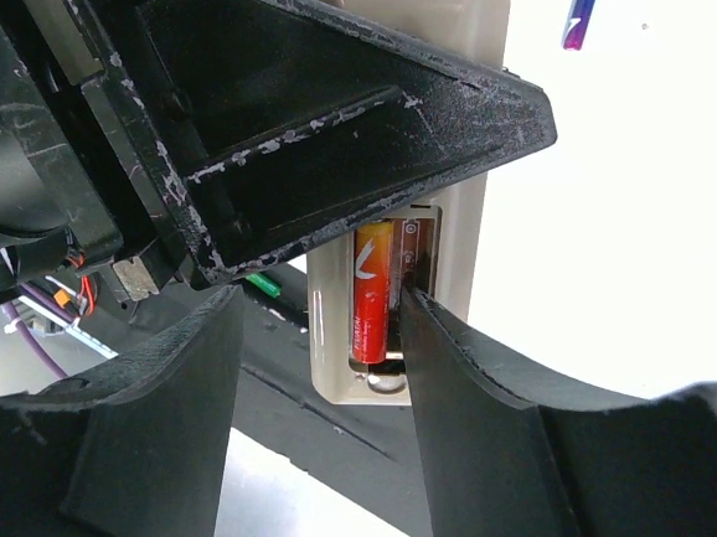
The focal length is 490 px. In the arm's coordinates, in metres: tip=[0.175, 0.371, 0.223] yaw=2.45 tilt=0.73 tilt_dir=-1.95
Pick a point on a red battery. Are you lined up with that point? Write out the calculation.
Red battery: pixel (374, 238)
Where the gripper would land if lowered straight down: (321, 297)
Gap right in the picture ≈ 0.018 m
Gap up in the picture ≈ 0.021 m
Picture right, in the arm's axes = (cos(yaw), sin(yaw)) = (cos(2.45), sin(2.45)) = (-0.770, 0.638)
Picture up, in the arm's axes = (-sin(yaw), cos(yaw)) = (-0.638, -0.770)
Move = gap right * picture right + gap up * picture up = 0.018 * (-0.770, 0.638) + 0.021 * (-0.638, -0.770) = (-0.027, -0.005) m
New position = tip + move = (0.175, 0.371) + (-0.027, -0.005) = (0.148, 0.366) m
Length of the move = sqrt((-0.027)^2 + (-0.005)^2) = 0.027 m
Lined up (within 0.02 m)? 0.027 >= 0.02, so no
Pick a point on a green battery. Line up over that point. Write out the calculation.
Green battery: pixel (274, 289)
Where the gripper would land if lowered straight down: (321, 297)
Gap right in the picture ≈ -0.102 m
Gap up in the picture ≈ -0.070 m
Picture right, in the arm's axes = (cos(yaw), sin(yaw)) = (cos(2.45), sin(2.45)) = (-0.770, 0.638)
Picture up, in the arm's axes = (-sin(yaw), cos(yaw)) = (-0.638, -0.770)
Move = gap right * picture right + gap up * picture up = -0.102 * (-0.770, 0.638) + (-0.070) * (-0.638, -0.770) = (0.123, -0.011) m
New position = tip + move = (0.175, 0.371) + (0.123, -0.011) = (0.298, 0.360) m
Length of the move = sqrt(0.123^2 + (-0.011)^2) = 0.123 m
Lined up already (within 0.02 m)? 0.123 >= 0.02, so no
